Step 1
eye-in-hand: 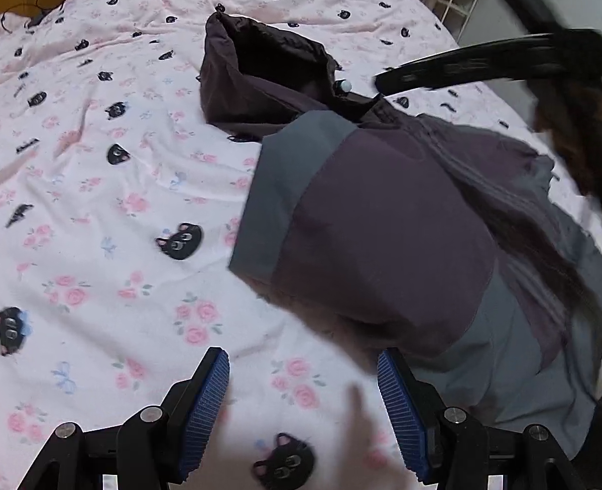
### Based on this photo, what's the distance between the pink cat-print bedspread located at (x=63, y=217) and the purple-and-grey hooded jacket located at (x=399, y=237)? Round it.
Close to 23 centimetres.

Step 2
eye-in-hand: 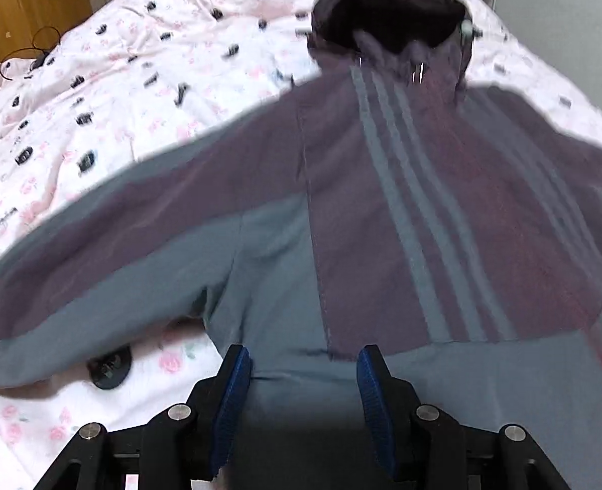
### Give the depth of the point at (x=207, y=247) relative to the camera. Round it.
About 14 centimetres from the camera.

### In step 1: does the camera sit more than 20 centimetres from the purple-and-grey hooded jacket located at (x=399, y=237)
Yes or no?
No

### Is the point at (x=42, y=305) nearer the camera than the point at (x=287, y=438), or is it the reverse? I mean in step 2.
That's the point at (x=287, y=438).

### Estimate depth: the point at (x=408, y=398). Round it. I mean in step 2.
Looks like 8 centimetres.

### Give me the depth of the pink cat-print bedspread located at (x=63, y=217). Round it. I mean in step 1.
Roughly 18 centimetres from the viewpoint.

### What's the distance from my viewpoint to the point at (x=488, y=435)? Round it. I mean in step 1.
6 centimetres.

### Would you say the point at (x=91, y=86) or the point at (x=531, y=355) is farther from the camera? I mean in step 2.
The point at (x=91, y=86).

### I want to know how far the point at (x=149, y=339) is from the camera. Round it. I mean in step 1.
The point at (x=149, y=339) sits about 14 centimetres away.

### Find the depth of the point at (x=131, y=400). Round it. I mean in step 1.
12 centimetres from the camera.

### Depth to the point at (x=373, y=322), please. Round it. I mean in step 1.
14 centimetres from the camera.

